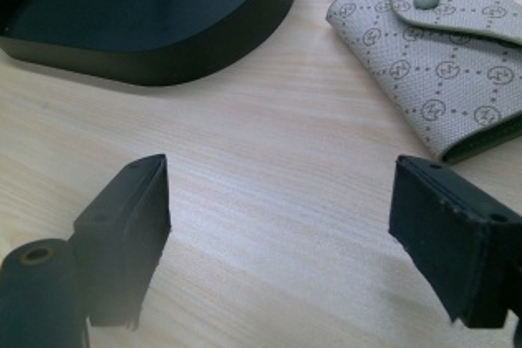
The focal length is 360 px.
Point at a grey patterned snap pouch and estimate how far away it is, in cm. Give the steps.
Pixel: (481, 73)
Opposite edges: (392, 100), (516, 3)
Size in pixels = sqrt((516 - 392)^2 + (100 - 3)^2) = 157 px
Physical size ≈ 6.2 cm
Distance from the camera = focal length * physical size / size in pixels = 360 * 6.2 / 157 = 14.2 cm
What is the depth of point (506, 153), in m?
0.140
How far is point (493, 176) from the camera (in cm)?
13.7
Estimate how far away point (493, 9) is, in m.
0.146
